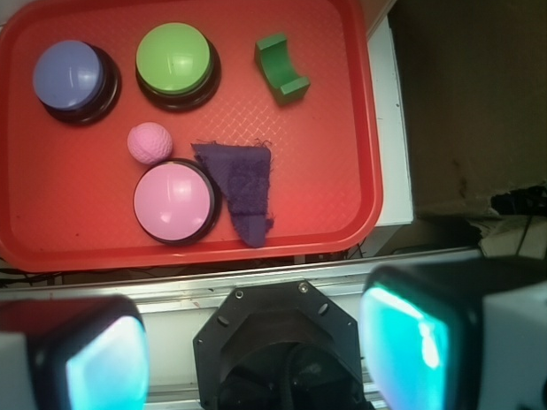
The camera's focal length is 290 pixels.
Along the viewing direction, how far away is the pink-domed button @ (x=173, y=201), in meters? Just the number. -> 0.262
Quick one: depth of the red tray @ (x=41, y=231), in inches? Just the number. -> 11.1
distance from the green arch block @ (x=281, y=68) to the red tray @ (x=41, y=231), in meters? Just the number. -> 0.305
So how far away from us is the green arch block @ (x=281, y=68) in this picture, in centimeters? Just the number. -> 30.1
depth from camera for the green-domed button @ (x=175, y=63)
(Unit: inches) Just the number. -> 10.7
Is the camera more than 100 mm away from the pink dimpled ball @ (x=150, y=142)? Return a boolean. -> true
